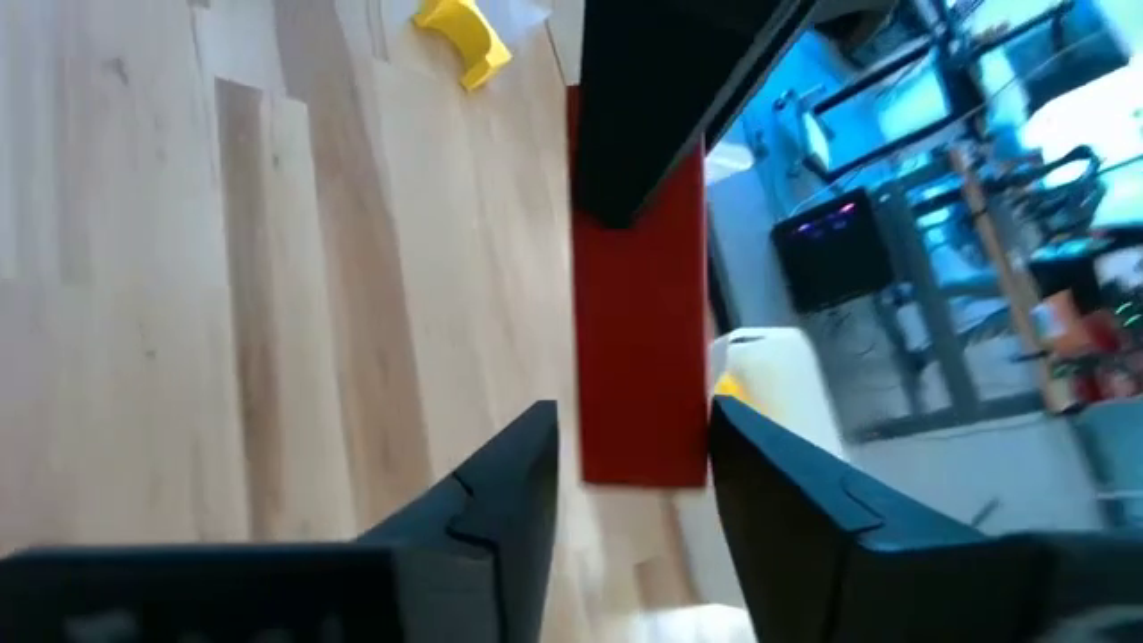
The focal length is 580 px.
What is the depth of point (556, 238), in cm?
43.3
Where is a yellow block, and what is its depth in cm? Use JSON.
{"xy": [470, 38], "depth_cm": 41.0}
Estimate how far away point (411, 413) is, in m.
0.306
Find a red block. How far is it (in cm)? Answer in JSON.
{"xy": [640, 265], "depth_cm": 10.3}
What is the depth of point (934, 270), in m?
2.906
